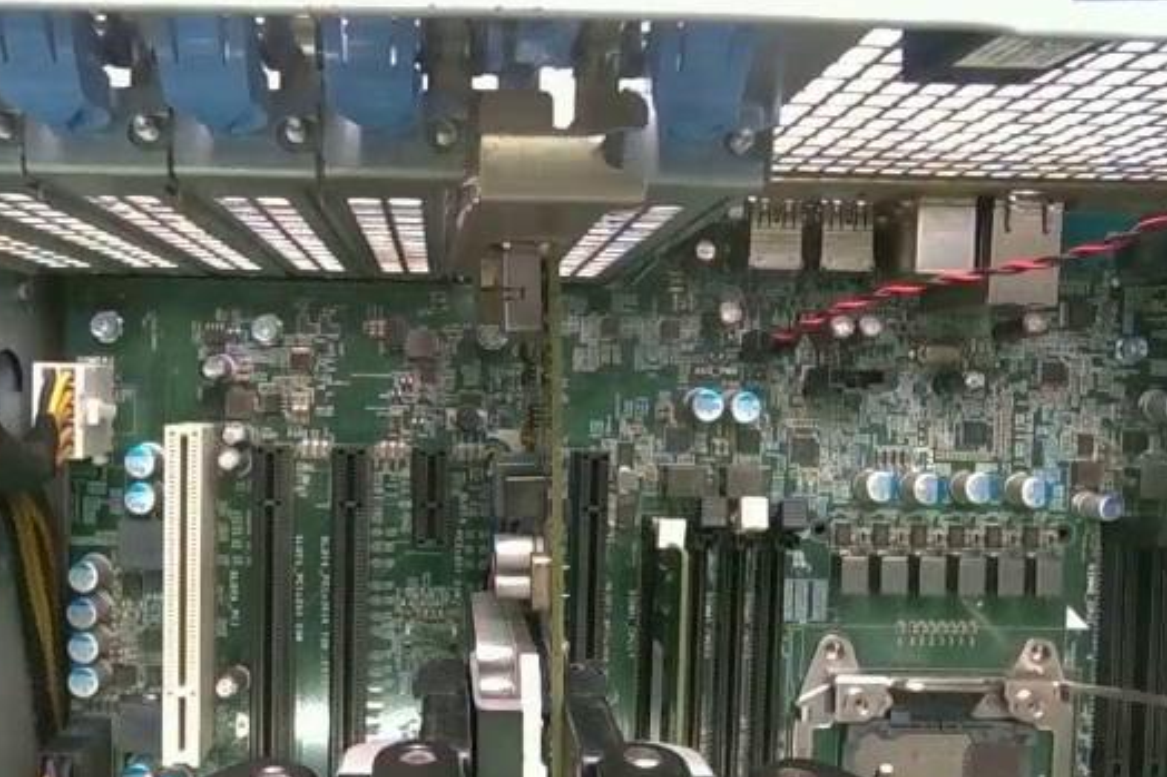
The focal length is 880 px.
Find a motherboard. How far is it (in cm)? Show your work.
Position in the image: (836, 530)
Endpoints: (70, 503), (1101, 561)
Size in the image = √((1101 − 70)² + (561 − 503)²) = 1033 px
Physical size ≈ 27.6 cm
Depth = focal length × physical size / size in the image = 880 × 27.6 / 1033 = 23.5 cm
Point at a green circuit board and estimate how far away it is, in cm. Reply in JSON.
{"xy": [381, 370], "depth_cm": 22.9}
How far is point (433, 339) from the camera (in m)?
0.227
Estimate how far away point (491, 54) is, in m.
0.115
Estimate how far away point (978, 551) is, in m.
0.232
